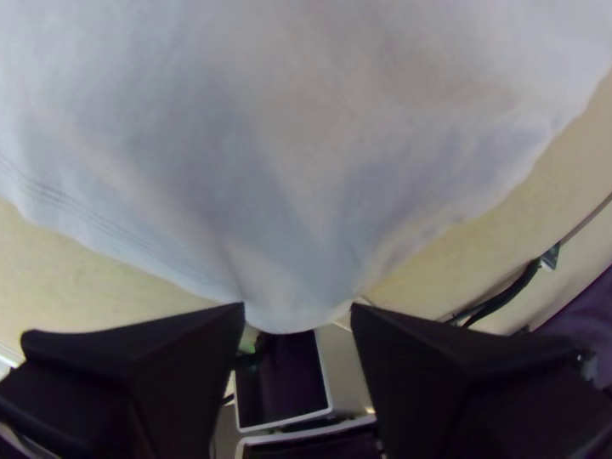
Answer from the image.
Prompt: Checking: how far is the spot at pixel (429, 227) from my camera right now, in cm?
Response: 10.9 cm.

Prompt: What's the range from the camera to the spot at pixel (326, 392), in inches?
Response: 4.9 in.

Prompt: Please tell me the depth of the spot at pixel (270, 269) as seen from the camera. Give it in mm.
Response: 107 mm.

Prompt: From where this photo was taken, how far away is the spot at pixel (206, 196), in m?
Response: 0.088 m.

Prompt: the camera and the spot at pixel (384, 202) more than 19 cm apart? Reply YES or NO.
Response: NO.

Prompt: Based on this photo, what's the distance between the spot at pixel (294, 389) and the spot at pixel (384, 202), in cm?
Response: 10.4 cm.

